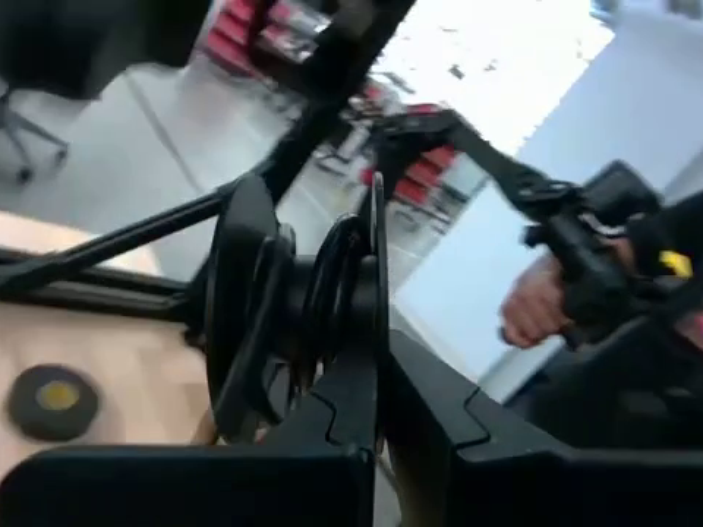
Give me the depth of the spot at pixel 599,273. It's about 55.2cm away.
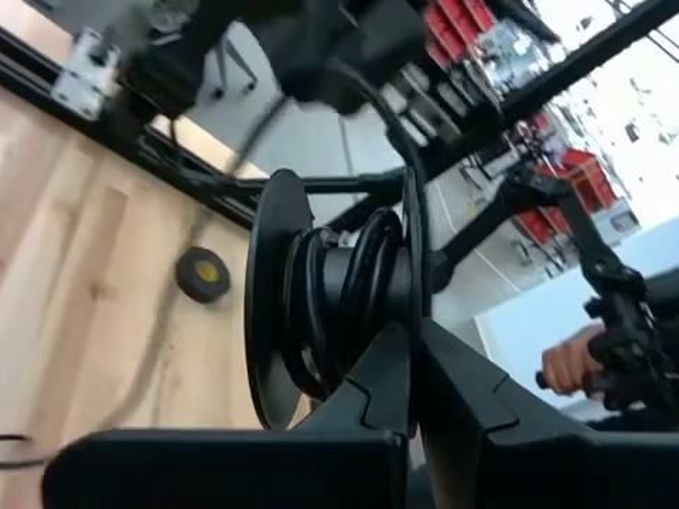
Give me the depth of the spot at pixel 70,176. It's about 55.6cm away.
